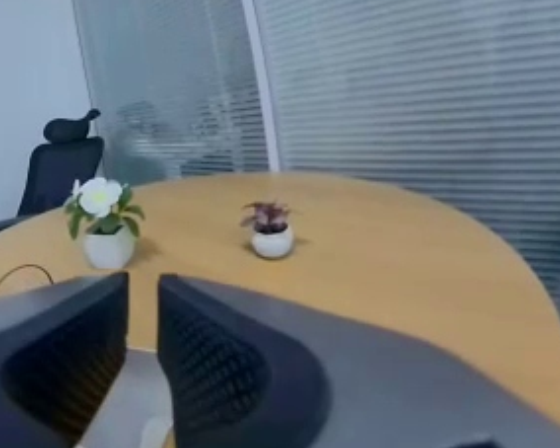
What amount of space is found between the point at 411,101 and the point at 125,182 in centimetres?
135.3

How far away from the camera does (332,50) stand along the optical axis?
71.2cm

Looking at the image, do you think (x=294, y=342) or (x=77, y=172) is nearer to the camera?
(x=294, y=342)

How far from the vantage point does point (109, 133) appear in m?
1.341

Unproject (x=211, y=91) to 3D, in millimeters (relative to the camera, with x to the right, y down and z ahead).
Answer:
(-210, -443, 935)

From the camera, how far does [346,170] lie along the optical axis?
0.849 metres

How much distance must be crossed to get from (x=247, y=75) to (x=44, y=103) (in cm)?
126.4

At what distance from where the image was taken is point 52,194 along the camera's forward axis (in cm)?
106.5

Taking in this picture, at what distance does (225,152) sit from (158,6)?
636 mm

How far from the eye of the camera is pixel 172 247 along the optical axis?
0.518 m

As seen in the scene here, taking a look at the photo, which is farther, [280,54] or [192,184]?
[192,184]

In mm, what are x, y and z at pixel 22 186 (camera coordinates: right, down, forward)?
(-1366, -117, 1216)

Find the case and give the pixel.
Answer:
(123, 429)

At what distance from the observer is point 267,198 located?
723 mm

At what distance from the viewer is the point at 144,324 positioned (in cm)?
34.7

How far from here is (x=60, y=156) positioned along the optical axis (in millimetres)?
1085

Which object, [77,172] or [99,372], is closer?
[99,372]
